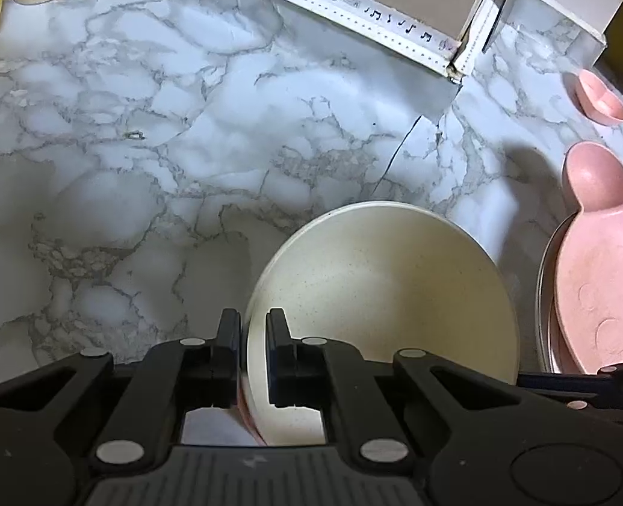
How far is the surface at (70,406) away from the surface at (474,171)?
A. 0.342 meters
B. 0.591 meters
A

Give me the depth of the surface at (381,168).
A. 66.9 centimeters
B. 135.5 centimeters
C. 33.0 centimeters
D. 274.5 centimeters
C

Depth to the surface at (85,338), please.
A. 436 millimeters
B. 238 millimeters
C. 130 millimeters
B

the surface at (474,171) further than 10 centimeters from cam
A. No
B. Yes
B

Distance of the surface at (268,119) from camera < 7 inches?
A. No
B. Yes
A

